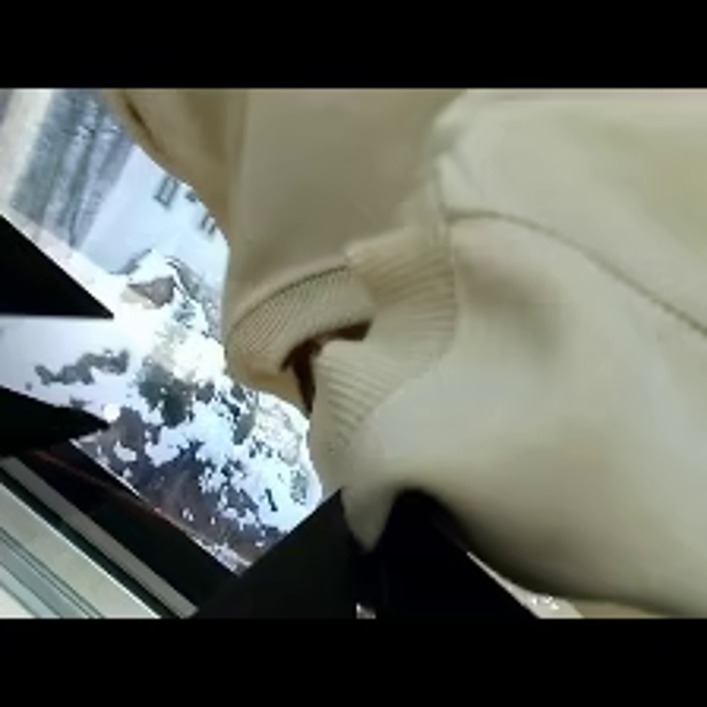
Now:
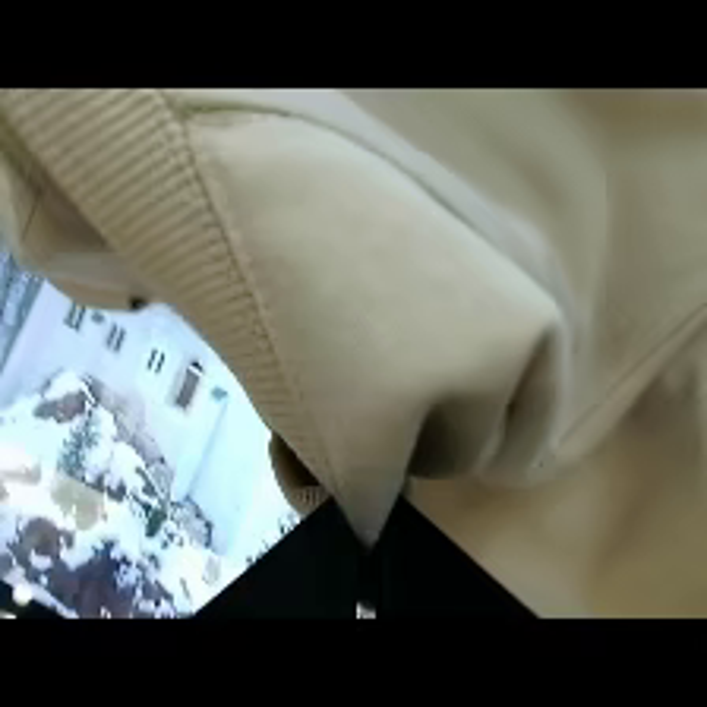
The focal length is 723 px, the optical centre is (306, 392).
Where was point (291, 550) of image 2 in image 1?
on the gripper
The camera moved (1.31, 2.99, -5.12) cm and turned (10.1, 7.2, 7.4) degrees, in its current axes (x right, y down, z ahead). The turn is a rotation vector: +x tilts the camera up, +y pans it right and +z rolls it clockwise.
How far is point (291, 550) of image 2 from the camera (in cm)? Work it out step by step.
In image 1: it moves with the camera, so can't triangulate
Depth ≈ 12.4 cm
